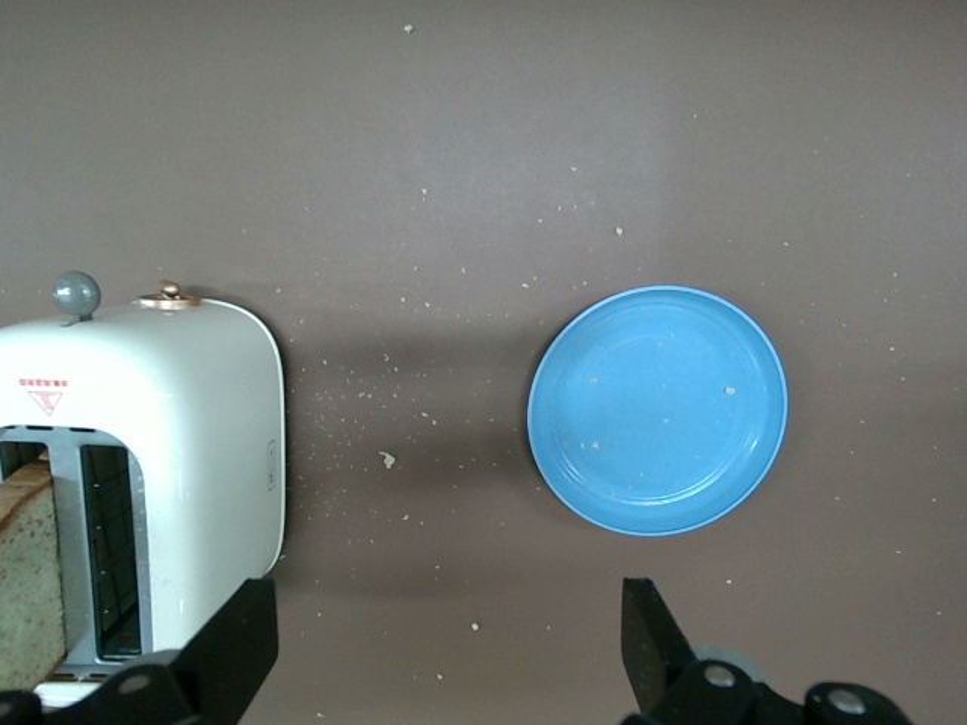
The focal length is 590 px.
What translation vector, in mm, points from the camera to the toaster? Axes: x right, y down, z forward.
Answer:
(-174, 16, 298)
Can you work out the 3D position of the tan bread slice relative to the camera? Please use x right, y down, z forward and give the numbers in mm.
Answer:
(-234, 119, 299)
